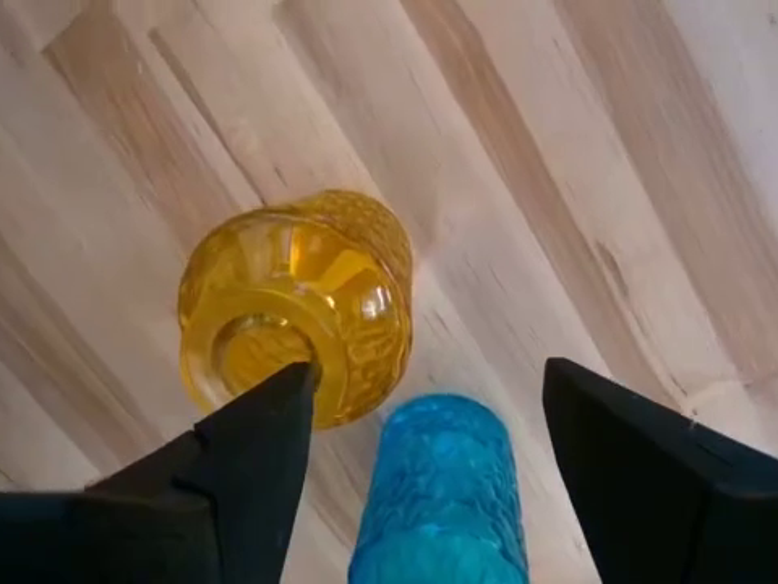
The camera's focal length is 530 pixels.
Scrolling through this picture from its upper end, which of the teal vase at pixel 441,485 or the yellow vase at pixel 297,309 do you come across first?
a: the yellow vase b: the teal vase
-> a: the yellow vase
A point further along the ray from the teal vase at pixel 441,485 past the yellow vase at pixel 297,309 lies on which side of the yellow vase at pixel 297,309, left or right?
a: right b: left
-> b: left
